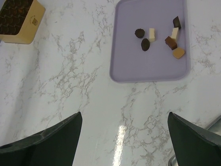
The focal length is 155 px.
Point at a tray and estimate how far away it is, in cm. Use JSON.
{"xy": [130, 63], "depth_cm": 46.2}
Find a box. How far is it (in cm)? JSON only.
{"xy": [24, 34], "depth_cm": 59.3}
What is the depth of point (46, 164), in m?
0.084
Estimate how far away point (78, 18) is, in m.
0.585
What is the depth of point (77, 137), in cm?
13.6
